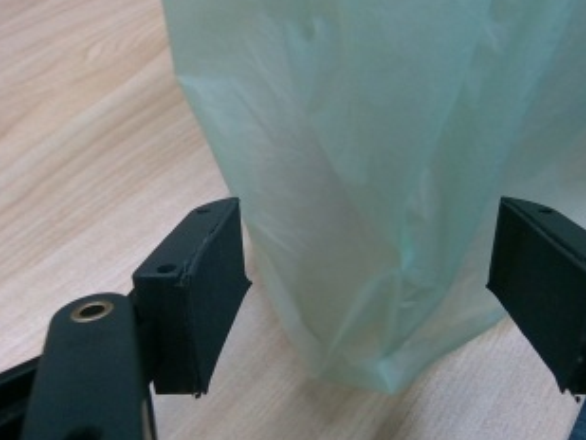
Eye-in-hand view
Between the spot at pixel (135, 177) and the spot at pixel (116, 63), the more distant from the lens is the spot at pixel (116, 63).
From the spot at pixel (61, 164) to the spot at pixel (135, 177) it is 1.4 inches.
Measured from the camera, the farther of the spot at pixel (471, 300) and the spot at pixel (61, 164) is the spot at pixel (61, 164).
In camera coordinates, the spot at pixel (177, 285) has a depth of 2.8 inches.
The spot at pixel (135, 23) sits 10.1 inches from the camera.
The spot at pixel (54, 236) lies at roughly 6.6 inches from the camera.
